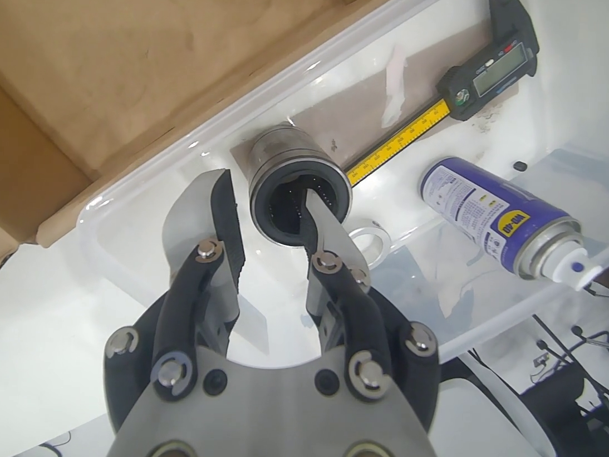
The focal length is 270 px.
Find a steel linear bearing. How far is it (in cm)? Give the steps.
Position in the image: (293, 154)
Edges: (249, 206), (330, 158)
Apparent span = √((330 - 249)² + (206 - 158)²) = 94 px
True span ≈ 4.5 cm
Distance from the camera = focal length × true span / apparent span = 270 × 4.5 / 94 = 12.9 cm
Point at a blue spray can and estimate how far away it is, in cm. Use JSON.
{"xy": [498, 222], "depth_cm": 14.9}
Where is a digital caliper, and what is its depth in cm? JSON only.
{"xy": [493, 72], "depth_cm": 16.6}
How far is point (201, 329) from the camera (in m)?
0.074
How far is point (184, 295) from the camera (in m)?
0.080
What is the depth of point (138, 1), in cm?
14.5
